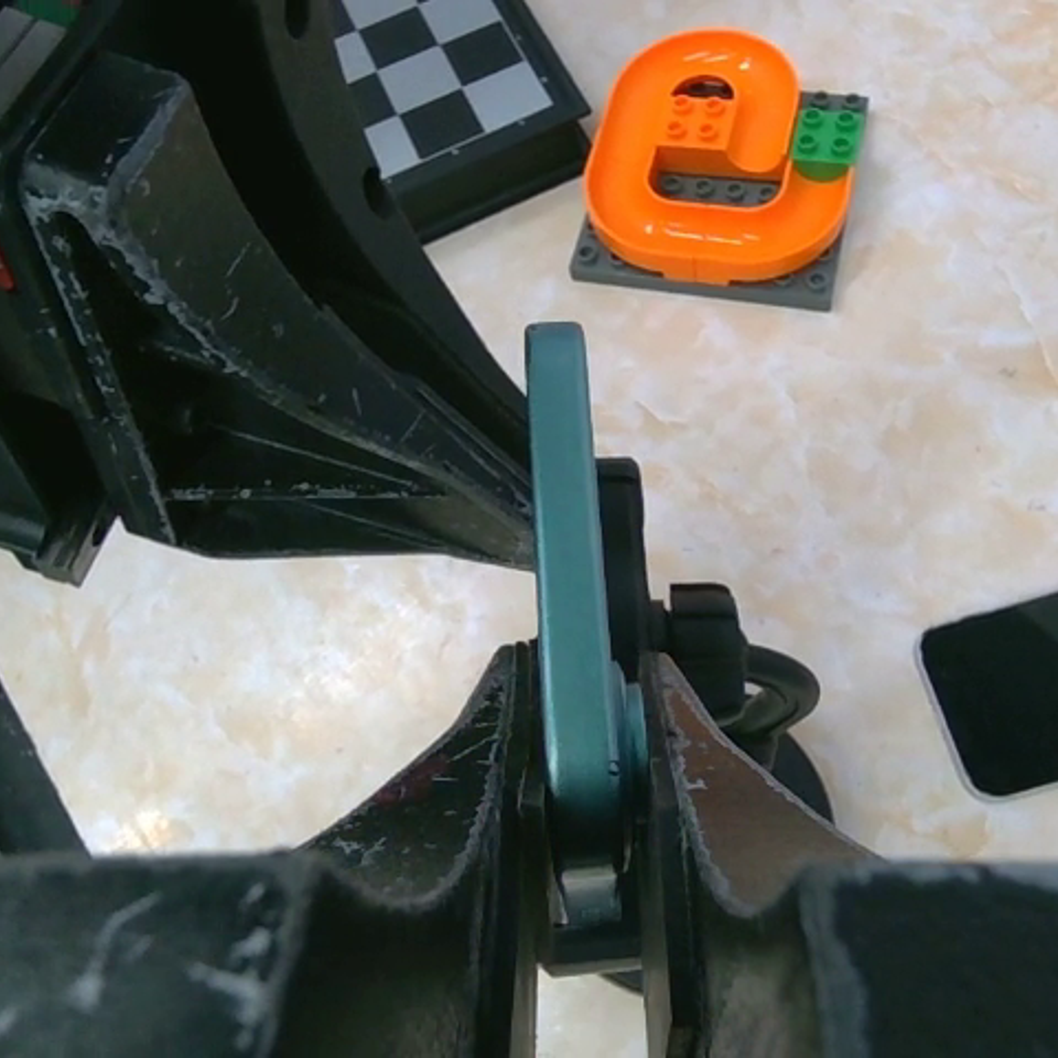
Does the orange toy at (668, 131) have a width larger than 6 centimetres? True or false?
True
